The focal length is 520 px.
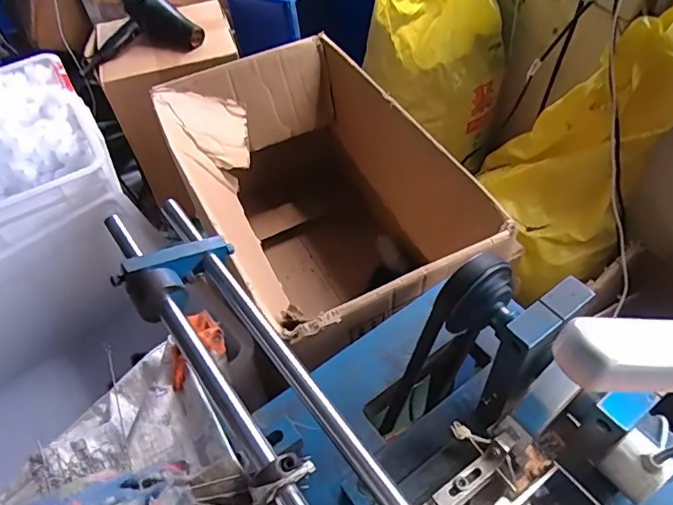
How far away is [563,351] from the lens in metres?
0.202

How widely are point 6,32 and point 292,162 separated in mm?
1149

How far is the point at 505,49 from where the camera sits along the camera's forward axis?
115.4cm

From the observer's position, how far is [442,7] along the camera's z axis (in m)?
0.917

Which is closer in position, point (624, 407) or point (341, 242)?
point (624, 407)

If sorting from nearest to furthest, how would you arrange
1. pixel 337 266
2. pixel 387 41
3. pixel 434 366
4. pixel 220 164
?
pixel 434 366 < pixel 220 164 < pixel 337 266 < pixel 387 41

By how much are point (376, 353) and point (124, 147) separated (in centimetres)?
131.9

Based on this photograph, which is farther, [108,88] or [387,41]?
[108,88]

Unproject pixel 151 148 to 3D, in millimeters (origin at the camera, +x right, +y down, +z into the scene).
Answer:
(-485, -273, 1354)

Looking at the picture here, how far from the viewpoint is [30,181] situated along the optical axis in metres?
0.858

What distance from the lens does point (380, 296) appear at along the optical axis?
1.818ft

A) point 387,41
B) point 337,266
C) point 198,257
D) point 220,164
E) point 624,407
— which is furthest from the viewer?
point 387,41

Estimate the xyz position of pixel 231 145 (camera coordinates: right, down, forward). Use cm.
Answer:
(-17.4, -17.7, 85.4)

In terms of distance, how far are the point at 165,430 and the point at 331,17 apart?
113.9cm

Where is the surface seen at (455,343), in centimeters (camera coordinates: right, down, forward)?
(10.9, 8.4, 47.5)

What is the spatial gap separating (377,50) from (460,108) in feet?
0.706

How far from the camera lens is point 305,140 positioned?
951 millimetres

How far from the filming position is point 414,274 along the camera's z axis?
1.847 feet

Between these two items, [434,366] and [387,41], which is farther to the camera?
[387,41]

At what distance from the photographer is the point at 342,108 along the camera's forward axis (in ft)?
2.989

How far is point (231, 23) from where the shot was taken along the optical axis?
137.5cm

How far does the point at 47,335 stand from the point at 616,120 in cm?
103.2

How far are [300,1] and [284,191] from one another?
18.94 inches
